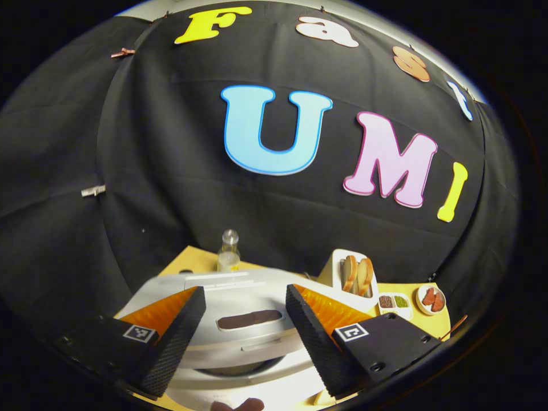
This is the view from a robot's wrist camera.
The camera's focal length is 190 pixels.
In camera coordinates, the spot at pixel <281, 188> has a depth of 533mm.
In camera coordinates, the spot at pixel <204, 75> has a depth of 417mm.
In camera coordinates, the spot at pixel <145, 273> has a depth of 673mm.
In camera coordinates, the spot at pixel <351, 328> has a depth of 68mm.
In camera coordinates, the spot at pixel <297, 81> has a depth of 434mm.
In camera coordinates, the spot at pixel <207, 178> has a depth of 538mm.
